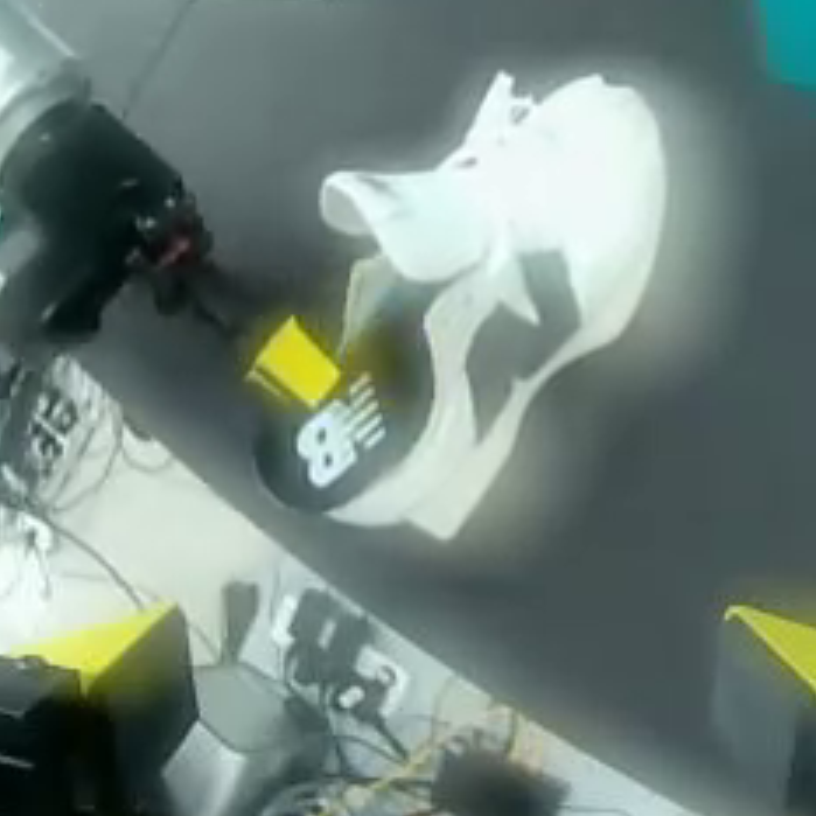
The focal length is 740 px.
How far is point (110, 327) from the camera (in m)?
0.618
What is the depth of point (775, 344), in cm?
37.4
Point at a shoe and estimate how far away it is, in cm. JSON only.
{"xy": [506, 264], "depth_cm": 35.9}
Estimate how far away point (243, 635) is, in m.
1.383
